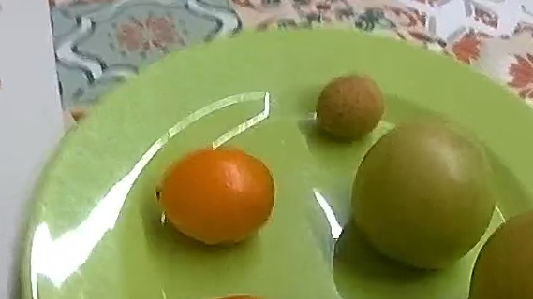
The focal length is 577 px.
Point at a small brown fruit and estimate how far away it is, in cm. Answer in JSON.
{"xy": [349, 107], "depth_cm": 21.6}
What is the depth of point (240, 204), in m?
0.181
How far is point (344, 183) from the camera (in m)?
0.214
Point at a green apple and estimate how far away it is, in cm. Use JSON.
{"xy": [422, 193], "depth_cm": 16.6}
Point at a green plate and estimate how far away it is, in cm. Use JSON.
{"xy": [103, 238], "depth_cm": 19.0}
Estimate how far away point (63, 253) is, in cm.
18.2
